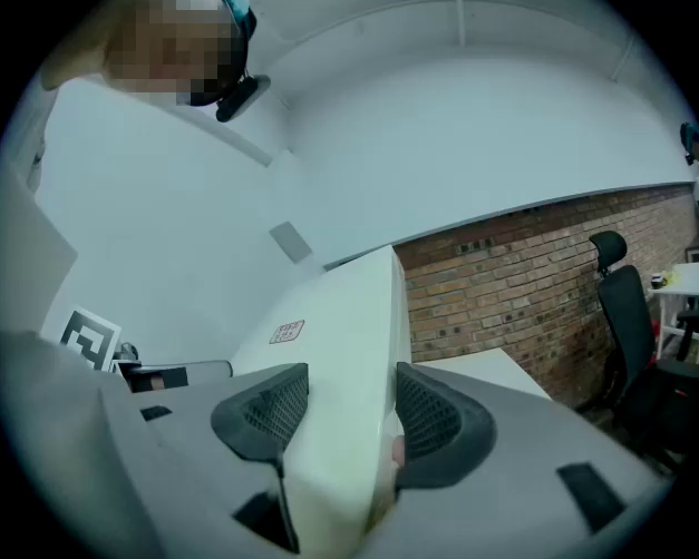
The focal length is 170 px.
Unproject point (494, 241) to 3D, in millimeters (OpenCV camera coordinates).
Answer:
(796, -211, 747)

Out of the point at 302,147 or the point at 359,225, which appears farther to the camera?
the point at 302,147

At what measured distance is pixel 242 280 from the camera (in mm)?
644

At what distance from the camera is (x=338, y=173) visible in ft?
3.057

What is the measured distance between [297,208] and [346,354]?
3.612 ft

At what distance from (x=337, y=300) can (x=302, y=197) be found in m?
1.070

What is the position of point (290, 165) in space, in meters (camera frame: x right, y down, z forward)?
(-0.412, -0.803, 1.011)

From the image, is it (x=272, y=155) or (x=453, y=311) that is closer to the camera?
(x=453, y=311)

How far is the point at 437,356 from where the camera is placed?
0.855 meters

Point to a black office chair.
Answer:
(621, 317)

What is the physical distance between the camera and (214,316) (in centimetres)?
51.3

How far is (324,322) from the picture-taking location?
155 mm

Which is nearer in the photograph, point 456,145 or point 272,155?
point 456,145

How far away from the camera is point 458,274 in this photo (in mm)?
828

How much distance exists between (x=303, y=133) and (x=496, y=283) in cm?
168.1

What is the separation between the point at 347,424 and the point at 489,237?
42.34 inches

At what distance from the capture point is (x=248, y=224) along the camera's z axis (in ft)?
2.336

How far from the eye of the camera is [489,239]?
0.758 meters
